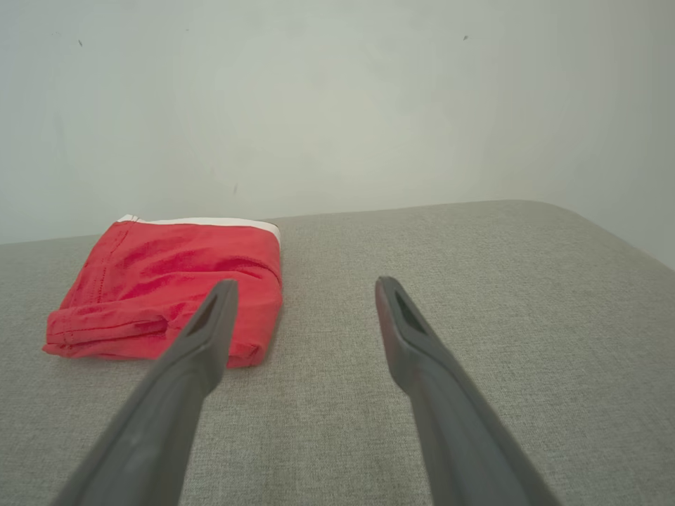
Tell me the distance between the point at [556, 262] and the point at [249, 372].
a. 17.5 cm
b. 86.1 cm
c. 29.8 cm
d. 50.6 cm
c
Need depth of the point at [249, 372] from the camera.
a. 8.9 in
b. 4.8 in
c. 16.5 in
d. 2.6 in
a
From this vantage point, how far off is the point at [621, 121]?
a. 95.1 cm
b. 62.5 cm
b
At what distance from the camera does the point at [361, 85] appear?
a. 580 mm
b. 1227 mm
a
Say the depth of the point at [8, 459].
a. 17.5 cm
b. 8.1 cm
a
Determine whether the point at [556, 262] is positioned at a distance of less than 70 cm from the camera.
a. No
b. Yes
b
